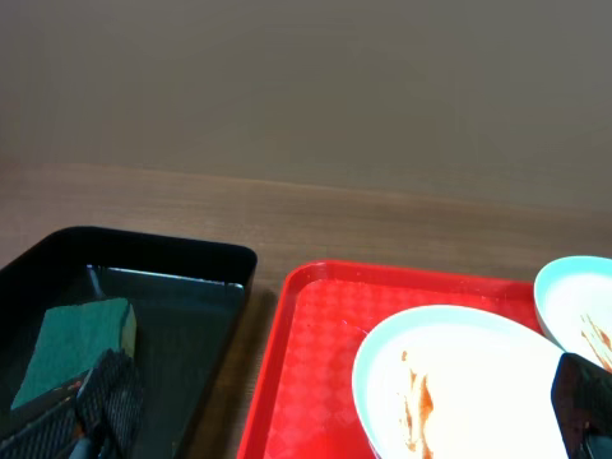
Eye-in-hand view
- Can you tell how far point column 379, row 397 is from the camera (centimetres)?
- 28.6 centimetres
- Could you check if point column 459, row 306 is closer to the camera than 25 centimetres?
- Nope
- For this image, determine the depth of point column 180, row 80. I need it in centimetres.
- 55.5 centimetres
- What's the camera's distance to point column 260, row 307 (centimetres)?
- 37.0 centimetres
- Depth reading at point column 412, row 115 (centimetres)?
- 55.8 centimetres
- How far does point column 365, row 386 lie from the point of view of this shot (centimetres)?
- 28.6 centimetres
